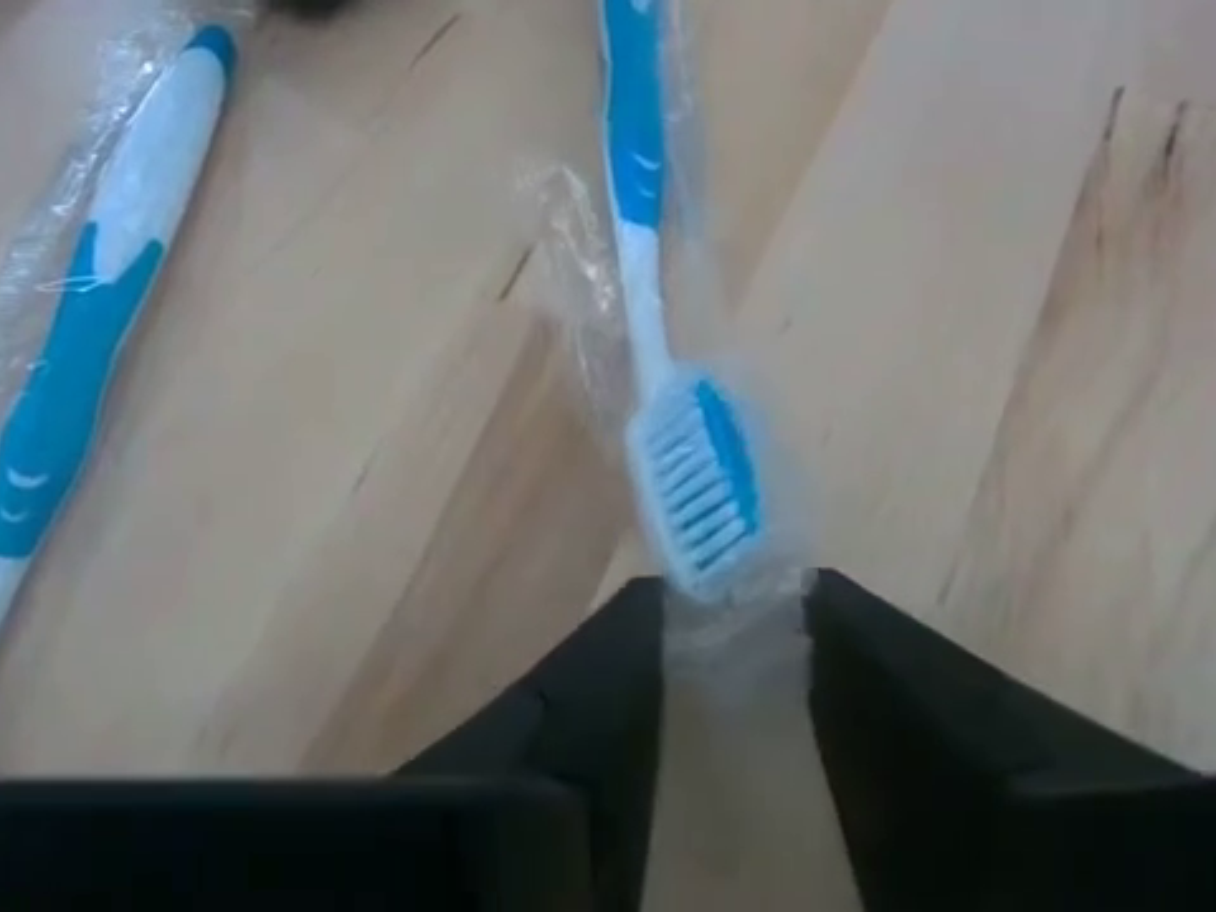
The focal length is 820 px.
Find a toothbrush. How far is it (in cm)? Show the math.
Position in the image: (148, 178)
Edge pixels: (18, 396), (95, 427)
Size in the image = √((95 - 18)² + (427 - 396)²) = 83 px
Actual size ≈ 1.2 cm
Distance from the camera = focal length × actual size / size in the image = 820 × 1.2 / 83 = 11.9 cm
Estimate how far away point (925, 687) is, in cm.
7.2
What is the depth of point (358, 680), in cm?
10.1
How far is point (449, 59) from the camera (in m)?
0.136
